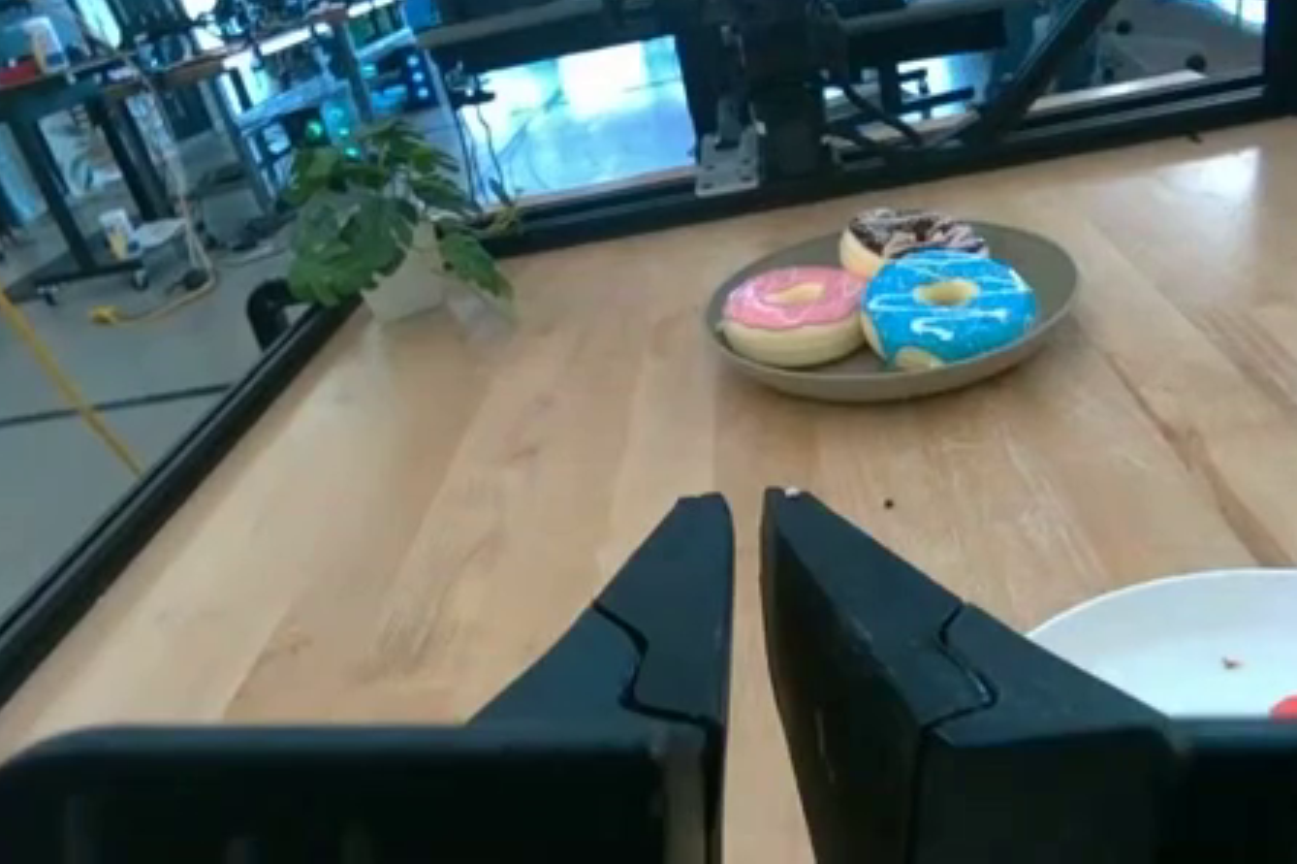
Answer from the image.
The white plate @ (1211, 644) would vanish from the frame earliest under a pan in which direction, left or right?
A) right
B) left
B
If a hand at the photo's centre reaches for the white plate @ (1211, 644), does it go right or left?
A) right
B) left
A
